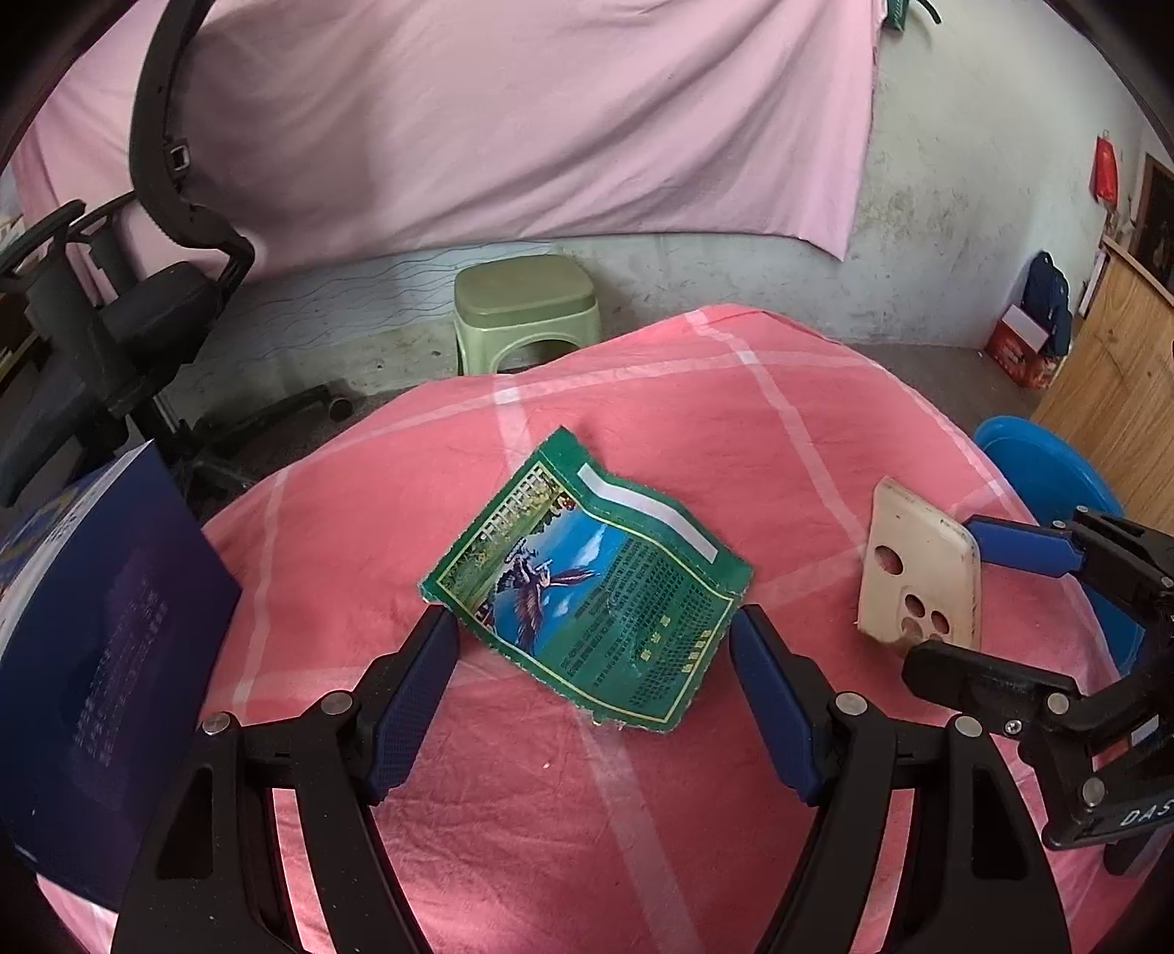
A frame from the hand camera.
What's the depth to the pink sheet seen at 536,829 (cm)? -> around 7.5 cm
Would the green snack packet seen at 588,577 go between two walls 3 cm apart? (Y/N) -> N
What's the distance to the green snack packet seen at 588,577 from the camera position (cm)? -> around 11.4 cm
